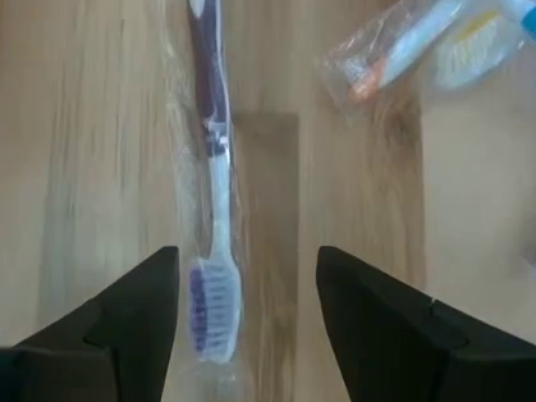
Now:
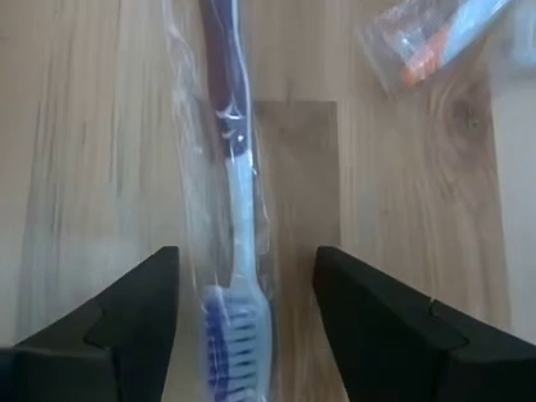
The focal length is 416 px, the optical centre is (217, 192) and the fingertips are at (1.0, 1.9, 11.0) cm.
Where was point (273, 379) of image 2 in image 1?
[240, 328]
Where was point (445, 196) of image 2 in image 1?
[381, 189]
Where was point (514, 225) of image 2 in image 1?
[434, 215]
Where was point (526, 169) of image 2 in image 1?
[444, 169]
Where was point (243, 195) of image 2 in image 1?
[221, 187]
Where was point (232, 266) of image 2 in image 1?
[211, 242]
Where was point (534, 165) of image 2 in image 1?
[450, 166]
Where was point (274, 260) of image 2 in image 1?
[245, 238]
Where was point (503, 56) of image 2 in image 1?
[430, 80]
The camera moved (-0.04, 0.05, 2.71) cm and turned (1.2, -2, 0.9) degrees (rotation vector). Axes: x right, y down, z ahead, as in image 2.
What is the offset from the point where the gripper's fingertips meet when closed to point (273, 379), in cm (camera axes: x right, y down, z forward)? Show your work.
Match in image 1: (240, 328)
Lens distortion: small
Without the rotation = (240, 328) rotated by (-1.2, 2, -0.9) degrees = (257, 338)
Shift in y = 338 - 379 = -41 px
Pixels from centre = 338 - 192 = 146 px
Depth = (focal length * move down - pixels from centre * move ahead) / shift = (416 * 0.05 - 146 * 2.71) / (-41) = (20.8 - 395.66) / (-41) = -374.86 / (-41) = 9.1 cm
Right of the camera = (x - centre x) * depth / focal length = (273 - 217) * 9.1 / 416 = 1.2 cm
Down from the camera = (y - centre y) * depth / focal length = (379 - 192) * 9.1 / 416 = 4.1 cm
From the fingertips = (right, down, depth) - fingertips = (1.2, 4.1, 9.1) - (1.0, 1.9, 11.0) = (0.2, 2.2, -1.9) cm
Would the fingertips close on that exact spot? maybe
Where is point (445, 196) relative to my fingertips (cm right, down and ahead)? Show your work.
Match in image 1: (381, 189)
Lens distortion: small
Without the rotation = (381, 189) rotated by (-1.2, 2, -0.9) degrees = (398, 195)
Shift in x = 398 - 445 = -47 px
Pixels from centre = 398 - 217 = 181 px
Depth = (focal length * move right - pixels from centre * move ahead) / shift = (416 * (-0.04) - 181 * 2.71) / (-47) = (-16.64 - 490.51) / (-47) = -507.15 / (-47) = 10.8 cm
Right of the camera = (x - centre x) * depth / focal length = (445 - 217) * 10.8 / 416 = 5.9 cm
Down from the camera = (y - centre y) * depth / focal length = (196 - 192) * 10.8 / 416 = 0.1 cm
From the fingertips = (right, down, depth) - fingertips = (5.9, 0.1, 10.8) - (1.0, 1.9, 11.0) = (4.9, -1.8, -0.2) cm
Would the fingertips close on that exact spot? maybe
